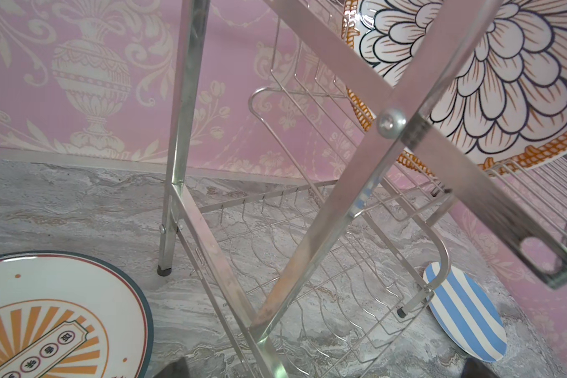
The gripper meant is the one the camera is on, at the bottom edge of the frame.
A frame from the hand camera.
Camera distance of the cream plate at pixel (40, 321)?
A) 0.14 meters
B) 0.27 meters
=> B
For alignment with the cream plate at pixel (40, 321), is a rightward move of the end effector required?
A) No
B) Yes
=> A
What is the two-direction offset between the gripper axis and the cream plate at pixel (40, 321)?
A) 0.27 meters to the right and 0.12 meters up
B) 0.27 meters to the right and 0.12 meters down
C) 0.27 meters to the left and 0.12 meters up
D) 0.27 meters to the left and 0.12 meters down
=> D
